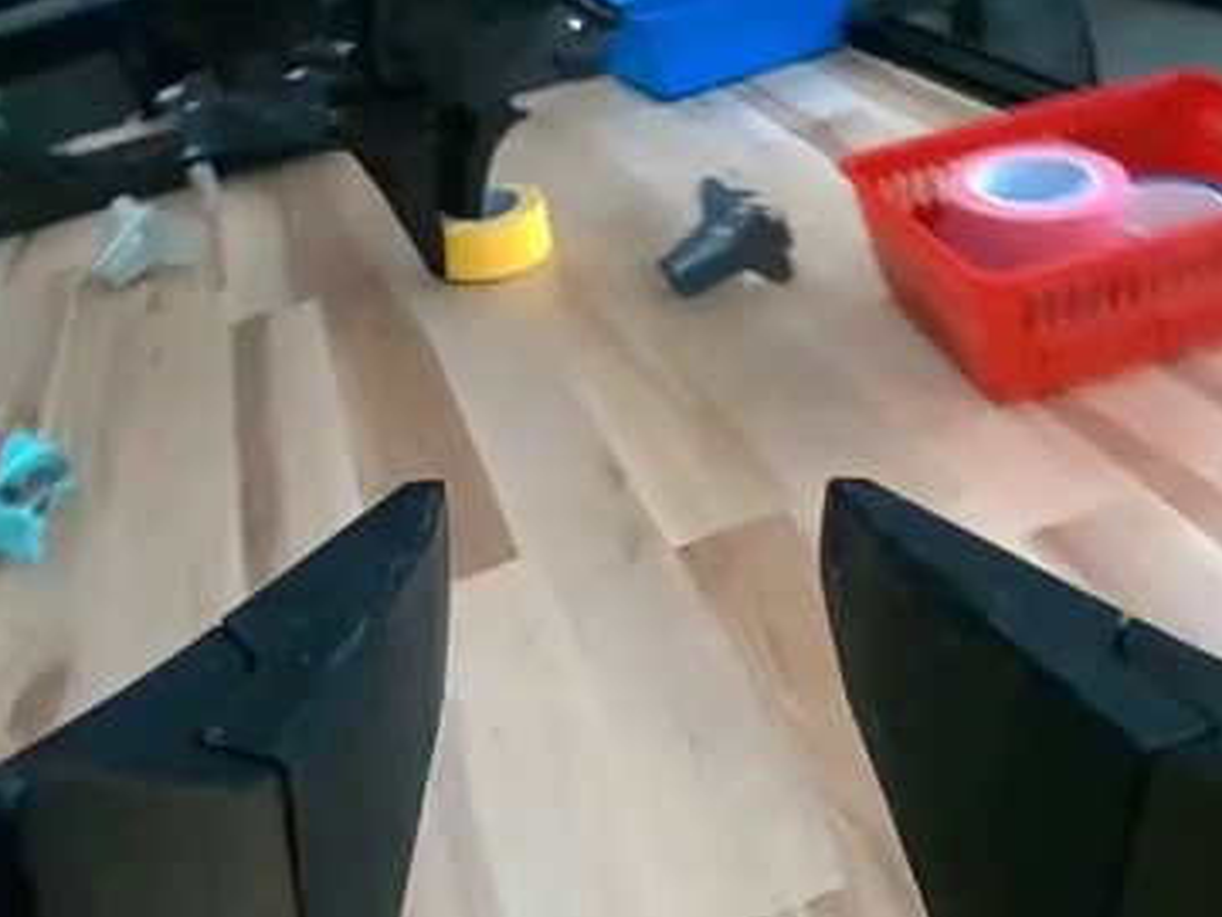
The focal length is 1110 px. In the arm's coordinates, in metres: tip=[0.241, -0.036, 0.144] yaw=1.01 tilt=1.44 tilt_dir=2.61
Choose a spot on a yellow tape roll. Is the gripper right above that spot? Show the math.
Yellow tape roll: at (500, 246)
Where the gripper would land: below the picture
Gap right in the picture ~ -0.061 m
Gap up in the picture ~ 0.382 m
Picture right, in the arm's axes = (cos(yaw), sin(yaw)) = (cos(1.01), sin(1.01)) = (0.532, 0.847)
Picture up, in the arm's axes = (-sin(yaw), cos(yaw)) = (-0.847, 0.532)
Move = gap right * picture right + gap up * picture up = -0.061 * (0.532, 0.847) + 0.382 * (-0.847, 0.532) = (-0.356, 0.152) m
Target = tip + move = (0.241, -0.036) + (-0.356, 0.152) = (-0.115, 0.116) m
Distance to move = sqrt((-0.356)**2 + 0.152**2) = 0.387 m
Lined up (within 0.02 m)? 0.387 >= 0.02, so no
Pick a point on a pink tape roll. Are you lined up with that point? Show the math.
Pink tape roll: at (1037, 195)
Where the gripper would land: below the picture
Gap right in the picture ~ 0.143 m
Gap up in the picture ~ 0.281 m
Picture right, in the arm's axes = (cos(yaw), sin(yaw)) = (cos(1.01), sin(1.01)) = (0.532, 0.847)
Picture up, in the arm's axes = (-sin(yaw), cos(yaw)) = (-0.847, 0.532)
Move = gap right * picture right + gap up * picture up = 0.143 * (0.532, 0.847) + 0.281 * (-0.847, 0.532) = (-0.162, 0.271) m
Target = tip + move = (0.241, -0.036) + (-0.162, 0.271) = (0.079, 0.235) m
Distance to move = sqrt((-0.162)**2 + 0.271**2) = 0.316 m
Lined up (within 0.02 m)? 0.316 >= 0.02, so no
